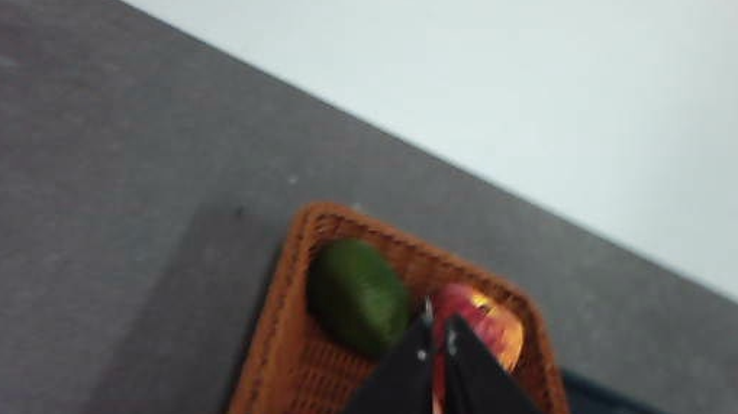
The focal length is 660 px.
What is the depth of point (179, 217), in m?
0.471
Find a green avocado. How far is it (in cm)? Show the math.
Position in the image: (357, 296)
Endpoints: (323, 326), (392, 268)
Span in pixels = √((392 − 323)² + (326 − 268)²) = 90 px
Physical span ≈ 5.7 cm
Distance = focal length × physical span / span in pixels = 660 × 5.7 / 90 = 41.8 cm
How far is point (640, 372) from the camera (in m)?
0.628
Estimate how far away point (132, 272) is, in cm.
40.9
